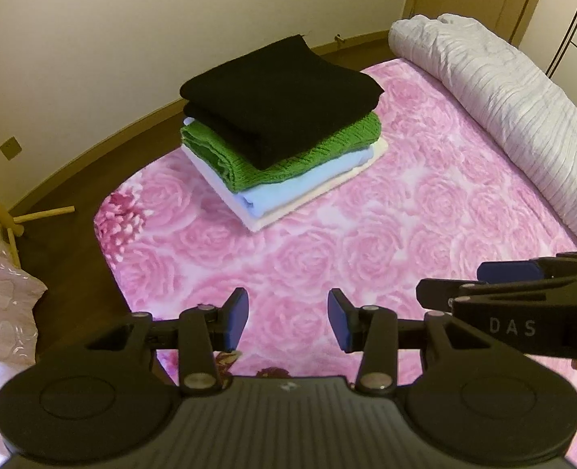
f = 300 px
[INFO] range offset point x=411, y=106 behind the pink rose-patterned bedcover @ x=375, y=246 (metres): 0.177
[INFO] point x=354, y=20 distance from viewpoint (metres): 1.494
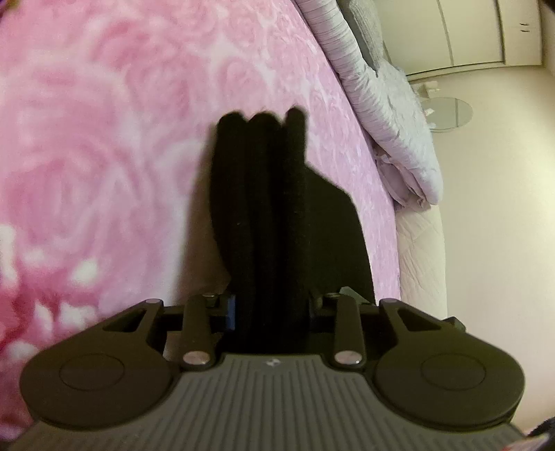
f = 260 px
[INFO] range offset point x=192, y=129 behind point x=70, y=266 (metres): 0.090
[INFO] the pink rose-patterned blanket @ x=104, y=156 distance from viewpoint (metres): 0.117
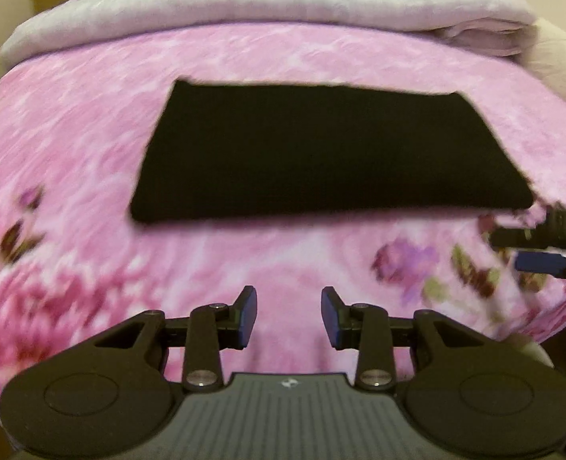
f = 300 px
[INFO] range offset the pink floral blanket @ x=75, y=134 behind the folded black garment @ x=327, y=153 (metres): 0.053
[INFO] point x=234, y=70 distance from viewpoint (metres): 0.464
